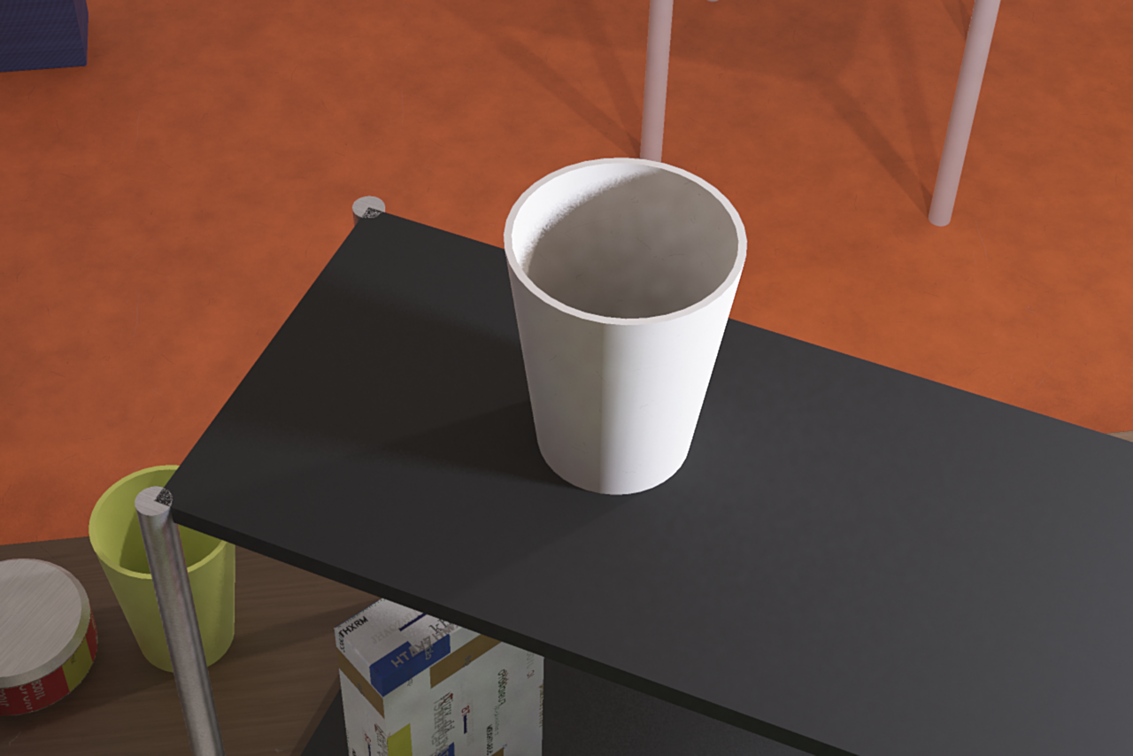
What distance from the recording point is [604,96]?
2.604 m

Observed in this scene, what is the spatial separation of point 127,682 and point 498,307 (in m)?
0.365

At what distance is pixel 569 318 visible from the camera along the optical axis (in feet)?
2.197

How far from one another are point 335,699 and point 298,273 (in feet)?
4.529

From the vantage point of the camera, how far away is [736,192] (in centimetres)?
247.8

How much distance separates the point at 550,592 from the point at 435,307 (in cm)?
15.8

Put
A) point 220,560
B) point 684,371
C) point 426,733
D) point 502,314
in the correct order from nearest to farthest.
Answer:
point 684,371
point 502,314
point 426,733
point 220,560

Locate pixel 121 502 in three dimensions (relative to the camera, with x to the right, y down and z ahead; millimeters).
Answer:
(-236, 66, 1017)

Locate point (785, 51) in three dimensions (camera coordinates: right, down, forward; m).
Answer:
(0.306, -0.455, 2.679)

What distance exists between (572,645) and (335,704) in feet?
1.164

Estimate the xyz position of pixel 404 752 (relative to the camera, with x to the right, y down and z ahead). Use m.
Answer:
(-0.075, 0.174, 0.890)

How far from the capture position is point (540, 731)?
0.974 meters

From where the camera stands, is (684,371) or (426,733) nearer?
(684,371)

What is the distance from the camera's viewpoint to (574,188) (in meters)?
0.724

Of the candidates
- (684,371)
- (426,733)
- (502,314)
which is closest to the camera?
(684,371)

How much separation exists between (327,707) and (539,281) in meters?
0.390

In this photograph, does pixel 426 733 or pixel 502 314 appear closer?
pixel 502 314

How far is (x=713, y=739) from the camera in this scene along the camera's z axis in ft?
3.338

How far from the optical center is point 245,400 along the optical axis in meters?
0.783

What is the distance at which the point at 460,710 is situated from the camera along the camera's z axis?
0.902 m

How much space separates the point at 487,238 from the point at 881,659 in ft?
5.714

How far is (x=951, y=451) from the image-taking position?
0.772m
